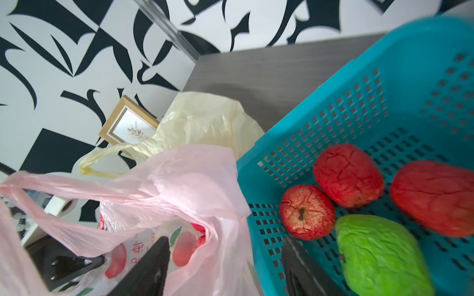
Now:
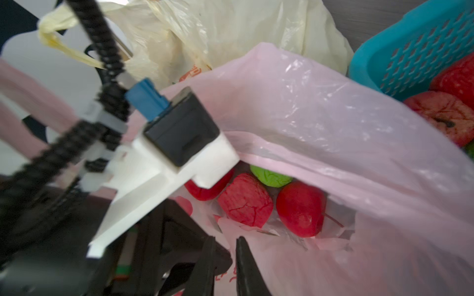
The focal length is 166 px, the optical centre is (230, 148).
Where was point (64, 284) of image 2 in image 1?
out of view
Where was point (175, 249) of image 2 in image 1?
out of view
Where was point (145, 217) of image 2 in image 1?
out of view
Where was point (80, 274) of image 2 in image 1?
out of view
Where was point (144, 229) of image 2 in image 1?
out of view
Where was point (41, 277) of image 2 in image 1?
out of view
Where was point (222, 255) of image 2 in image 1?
out of view
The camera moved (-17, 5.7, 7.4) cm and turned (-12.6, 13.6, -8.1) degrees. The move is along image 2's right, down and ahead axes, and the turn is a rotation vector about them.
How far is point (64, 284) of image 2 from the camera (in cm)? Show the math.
In image 1: out of view, so can't triangulate
Depth ≈ 8.7 cm
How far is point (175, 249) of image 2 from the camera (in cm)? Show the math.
In image 1: out of view, so can't triangulate
Depth ≈ 11.0 cm
